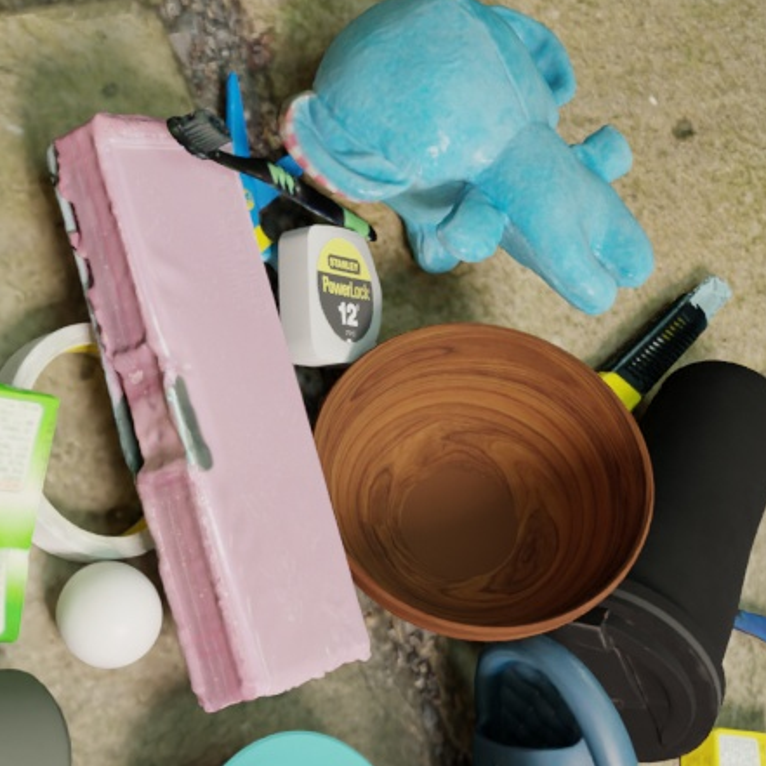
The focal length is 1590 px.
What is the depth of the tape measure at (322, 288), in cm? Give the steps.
Edge pixels: (328, 225), (328, 367)
Physical size ≈ 6.4 cm
Apparent size = 367 − 225 = 142 px
Depth = focal length × physical size / apparent size = 1590 × 6.4 / 142 = 71.7 cm
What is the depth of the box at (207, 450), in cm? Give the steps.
Edge pixels: (124, 114), (283, 692)
Physical size ≈ 23.9 cm
Apparent size = √((283 − 124)² + (692 − 114)²) = 599 px
Depth = focal length × physical size / apparent size = 1590 × 23.9 / 599 = 63.4 cm
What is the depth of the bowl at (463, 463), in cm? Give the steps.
Edge pixels: (325, 482), (654, 482)
Physical size ≈ 14.6 cm
Apparent size = 654 − 325 = 329 px
Depth = focal length × physical size / apparent size = 1590 × 14.6 / 329 = 70.6 cm
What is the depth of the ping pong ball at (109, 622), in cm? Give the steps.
Edge pixels: (54, 615), (163, 615)
Physical size ≈ 4.1 cm
Apparent size = 163 − 54 = 109 px
Depth = focal length × physical size / apparent size = 1590 × 4.1 / 109 = 59.8 cm
